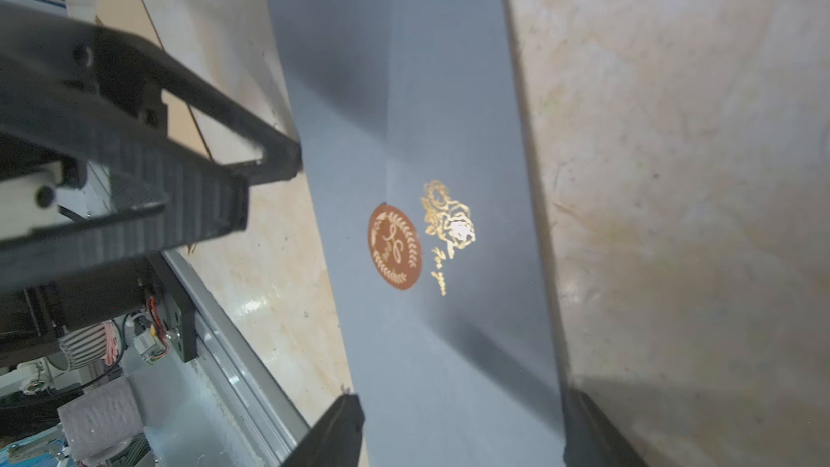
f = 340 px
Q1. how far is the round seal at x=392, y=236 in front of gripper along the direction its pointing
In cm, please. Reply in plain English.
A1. 4.3 cm.

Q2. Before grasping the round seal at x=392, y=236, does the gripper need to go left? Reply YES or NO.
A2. YES

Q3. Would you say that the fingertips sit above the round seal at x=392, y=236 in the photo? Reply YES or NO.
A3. NO.

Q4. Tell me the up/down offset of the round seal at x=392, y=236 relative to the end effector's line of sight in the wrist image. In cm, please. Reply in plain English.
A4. Target offset 2.5 cm up.

